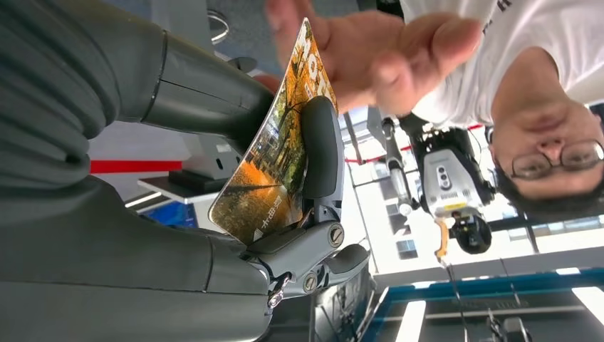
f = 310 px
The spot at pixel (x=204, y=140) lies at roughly 1.3 m from the camera.
